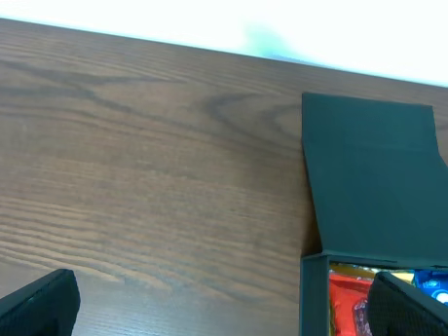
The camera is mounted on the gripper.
- How far ahead along the tool axis is the lid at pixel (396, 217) from the TCP? Report lengths in cm.
- 23.7 centimeters
- In this wrist-cam shot, is the lid on the left or the right side of the fingers?
- Right
